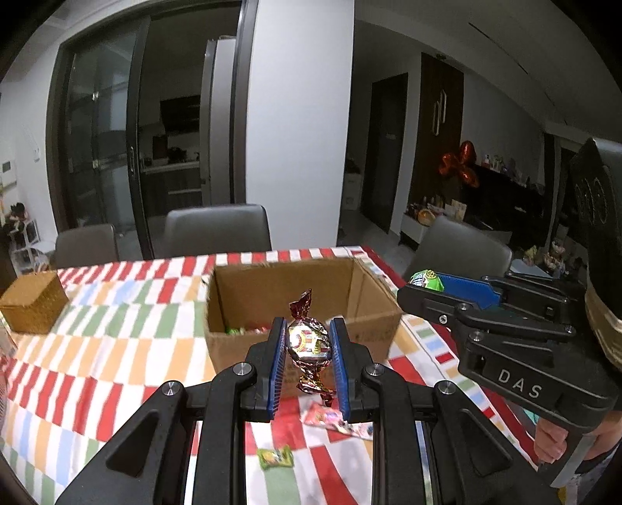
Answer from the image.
Say whether the point at [316, 408] sits closer to the lens than the point at [304, 121] does. Yes or no?
Answer:
Yes
Who's closer to the camera, the point at [185, 422] or the point at [391, 254]?
Answer:
The point at [185, 422]
How far is it from the point at [316, 408] over to the point at [391, 254] (centimeters)? Round it.
Answer:
Approx. 234 cm
what is distance of the point at [326, 169] to the camera
(in centimeters) Round it.
Answer:
Approx. 137 cm
what is distance of the point at [225, 449] to the camera
(in centimeters) Round it.
Answer:
Approx. 5 cm
